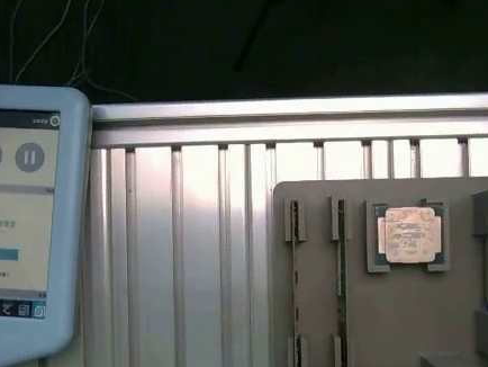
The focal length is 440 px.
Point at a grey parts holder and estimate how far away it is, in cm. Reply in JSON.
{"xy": [406, 313], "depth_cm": 35.8}
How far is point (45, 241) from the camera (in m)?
0.345
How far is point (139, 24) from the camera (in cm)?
123.2
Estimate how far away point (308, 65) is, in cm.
118.9
